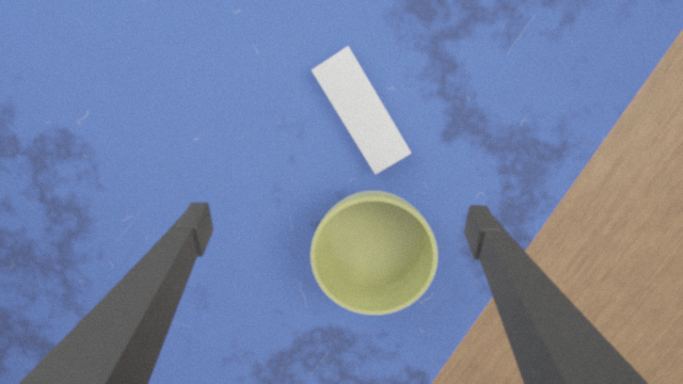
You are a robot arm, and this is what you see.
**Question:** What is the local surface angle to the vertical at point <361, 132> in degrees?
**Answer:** around 90°

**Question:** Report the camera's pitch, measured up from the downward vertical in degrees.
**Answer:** around 15°

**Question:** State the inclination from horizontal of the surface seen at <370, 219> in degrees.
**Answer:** around 0°

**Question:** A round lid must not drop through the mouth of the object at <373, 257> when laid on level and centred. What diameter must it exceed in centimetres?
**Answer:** around 9.6 centimetres

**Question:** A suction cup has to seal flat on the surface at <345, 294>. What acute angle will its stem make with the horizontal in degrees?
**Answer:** around 5°

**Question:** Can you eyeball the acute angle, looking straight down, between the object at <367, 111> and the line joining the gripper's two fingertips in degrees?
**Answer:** around 57°

